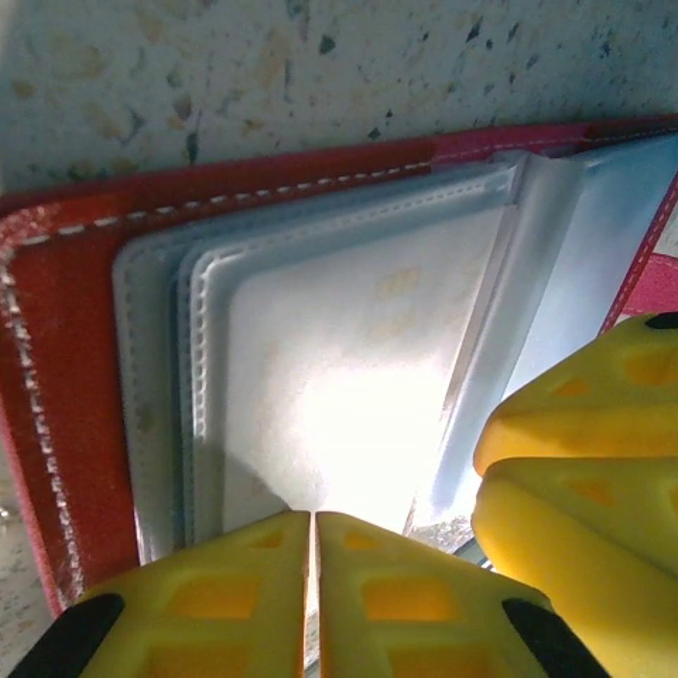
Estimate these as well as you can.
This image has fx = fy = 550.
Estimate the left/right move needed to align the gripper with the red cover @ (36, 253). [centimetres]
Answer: 2.5 cm to the left.
